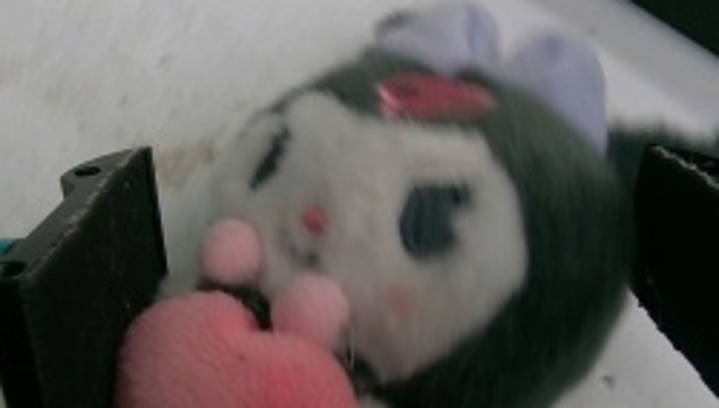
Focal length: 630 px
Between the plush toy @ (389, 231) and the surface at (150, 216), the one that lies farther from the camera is the surface at (150, 216).
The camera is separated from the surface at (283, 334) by 6.9 cm.
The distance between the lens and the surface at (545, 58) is 9.8 cm.
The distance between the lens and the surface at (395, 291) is 7.7 cm.
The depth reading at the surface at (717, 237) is 8.8 cm.
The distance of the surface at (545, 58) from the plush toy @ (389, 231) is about 4.2 cm.
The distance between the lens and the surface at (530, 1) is 18.6 cm.
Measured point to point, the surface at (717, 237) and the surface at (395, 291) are 4.7 cm apart.
